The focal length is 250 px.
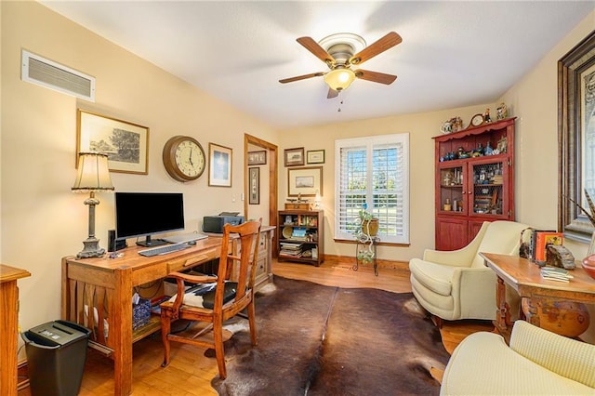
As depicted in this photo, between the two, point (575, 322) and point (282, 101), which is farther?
point (282, 101)

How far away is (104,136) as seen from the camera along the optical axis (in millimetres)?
2070

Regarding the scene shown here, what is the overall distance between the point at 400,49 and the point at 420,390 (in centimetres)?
260

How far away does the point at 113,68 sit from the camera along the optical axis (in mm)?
2139

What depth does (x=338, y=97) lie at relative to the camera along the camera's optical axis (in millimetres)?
3291

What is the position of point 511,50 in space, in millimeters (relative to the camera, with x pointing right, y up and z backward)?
(1928, 1326, -2240)

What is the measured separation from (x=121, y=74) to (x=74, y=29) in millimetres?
387

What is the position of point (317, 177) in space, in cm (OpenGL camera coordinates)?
(37, 39, -465)

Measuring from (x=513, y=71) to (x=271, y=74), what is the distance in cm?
255

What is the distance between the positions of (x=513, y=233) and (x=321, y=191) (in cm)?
281

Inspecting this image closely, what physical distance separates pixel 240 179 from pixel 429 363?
307 centimetres

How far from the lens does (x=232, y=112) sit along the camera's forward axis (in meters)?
3.64

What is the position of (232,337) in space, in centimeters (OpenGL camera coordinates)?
(-55, -118, -211)

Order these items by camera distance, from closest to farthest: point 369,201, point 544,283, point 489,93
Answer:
point 544,283, point 489,93, point 369,201

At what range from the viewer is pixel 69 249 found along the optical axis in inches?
73.8

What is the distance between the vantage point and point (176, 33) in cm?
200

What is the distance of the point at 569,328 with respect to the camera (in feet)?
5.31

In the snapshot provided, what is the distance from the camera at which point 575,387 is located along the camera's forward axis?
97cm

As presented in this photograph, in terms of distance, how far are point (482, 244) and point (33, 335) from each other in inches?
149

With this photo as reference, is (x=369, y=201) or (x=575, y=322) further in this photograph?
(x=369, y=201)

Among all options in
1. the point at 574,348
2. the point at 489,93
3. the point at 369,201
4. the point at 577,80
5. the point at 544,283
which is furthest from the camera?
the point at 369,201

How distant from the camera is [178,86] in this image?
2.75m

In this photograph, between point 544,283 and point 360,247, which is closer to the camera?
point 544,283
